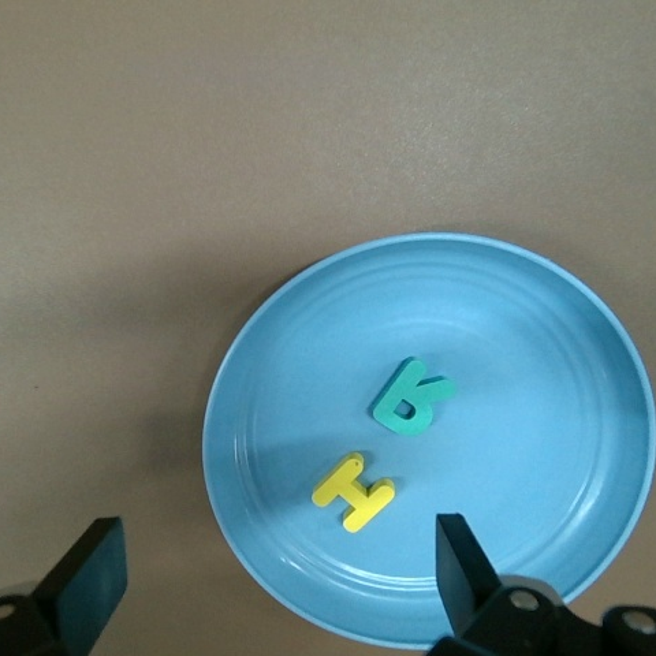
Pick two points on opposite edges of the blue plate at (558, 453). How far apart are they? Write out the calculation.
Real span ≈ 19.4 cm
Opposite edges: (211, 505), (643, 365)
Apparent span = √((643 − 211)² + (505 − 365)²) = 454 px
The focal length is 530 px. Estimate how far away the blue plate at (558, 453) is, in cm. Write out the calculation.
Depth = focal length × real span ÷ apparent span = 530 × 19.4 ÷ 454 = 22.6 cm
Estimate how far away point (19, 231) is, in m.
0.24
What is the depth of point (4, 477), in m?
0.27
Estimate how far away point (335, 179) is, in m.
0.23
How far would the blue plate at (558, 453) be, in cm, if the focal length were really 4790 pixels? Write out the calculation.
Depth = focal length × real span ÷ apparent span = 4790 × 19.4 ÷ 454 = 204.7 cm
